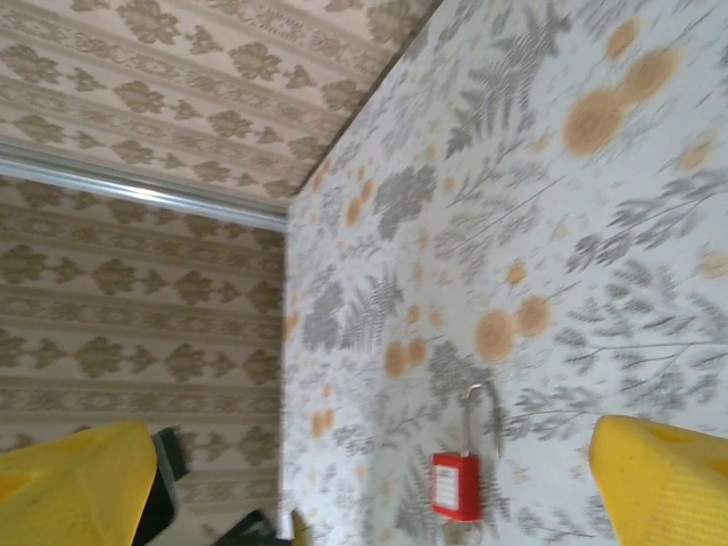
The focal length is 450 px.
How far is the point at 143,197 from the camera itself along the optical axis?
836 mm

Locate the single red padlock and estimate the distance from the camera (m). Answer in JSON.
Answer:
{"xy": [456, 485], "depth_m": 0.339}

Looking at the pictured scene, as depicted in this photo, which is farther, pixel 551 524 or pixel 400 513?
pixel 400 513

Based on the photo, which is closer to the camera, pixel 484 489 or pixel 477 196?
pixel 484 489

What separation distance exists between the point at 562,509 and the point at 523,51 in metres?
0.353

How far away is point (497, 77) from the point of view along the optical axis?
1.318 feet

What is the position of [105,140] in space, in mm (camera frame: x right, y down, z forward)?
(-443, -223, 743)

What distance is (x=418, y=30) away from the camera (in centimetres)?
57.3

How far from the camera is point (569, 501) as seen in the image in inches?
10.97

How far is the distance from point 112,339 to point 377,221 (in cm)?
50.8

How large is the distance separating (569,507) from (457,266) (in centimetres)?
20.8

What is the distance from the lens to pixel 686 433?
81 mm

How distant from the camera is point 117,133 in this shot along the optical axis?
28.76 inches

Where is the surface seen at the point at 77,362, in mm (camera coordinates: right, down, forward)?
(-464, 144, 705)

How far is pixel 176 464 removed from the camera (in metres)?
0.192

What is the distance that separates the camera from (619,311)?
269mm

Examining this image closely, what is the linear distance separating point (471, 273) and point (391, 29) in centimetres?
36.9

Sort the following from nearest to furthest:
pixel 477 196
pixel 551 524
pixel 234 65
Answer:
pixel 551 524
pixel 477 196
pixel 234 65
